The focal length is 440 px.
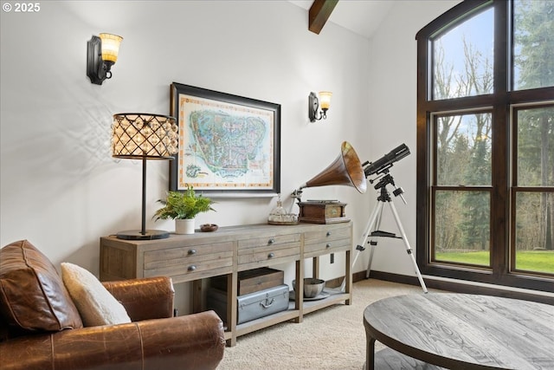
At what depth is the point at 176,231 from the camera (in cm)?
291

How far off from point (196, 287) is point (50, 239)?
3.57ft

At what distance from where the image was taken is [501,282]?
4227mm

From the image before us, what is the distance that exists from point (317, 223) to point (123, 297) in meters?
1.99

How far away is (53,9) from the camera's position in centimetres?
255

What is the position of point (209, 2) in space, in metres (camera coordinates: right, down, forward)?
(-0.53, -1.42, 3.38)

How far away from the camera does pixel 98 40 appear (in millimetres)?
2701

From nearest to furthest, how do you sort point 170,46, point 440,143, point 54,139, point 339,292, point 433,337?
point 433,337
point 54,139
point 170,46
point 339,292
point 440,143

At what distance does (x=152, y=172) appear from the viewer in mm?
3043

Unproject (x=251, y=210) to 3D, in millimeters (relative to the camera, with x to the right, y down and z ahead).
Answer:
(-219, 215, 3725)

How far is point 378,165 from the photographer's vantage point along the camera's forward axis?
14.2ft

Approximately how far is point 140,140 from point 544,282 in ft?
12.2

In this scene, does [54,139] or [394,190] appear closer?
[54,139]

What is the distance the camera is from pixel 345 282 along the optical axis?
4.04m

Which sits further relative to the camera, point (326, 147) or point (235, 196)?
point (326, 147)

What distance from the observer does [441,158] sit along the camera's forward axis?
15.4 ft

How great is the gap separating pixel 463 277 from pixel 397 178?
1235 mm

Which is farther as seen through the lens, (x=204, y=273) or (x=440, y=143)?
(x=440, y=143)

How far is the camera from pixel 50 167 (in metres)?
2.54

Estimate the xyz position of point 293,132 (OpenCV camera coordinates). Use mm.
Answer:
(153, -503, 4148)

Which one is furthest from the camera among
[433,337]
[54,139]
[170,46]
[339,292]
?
[339,292]

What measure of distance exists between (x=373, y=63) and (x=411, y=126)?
3.00 feet

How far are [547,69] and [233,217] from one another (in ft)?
10.4
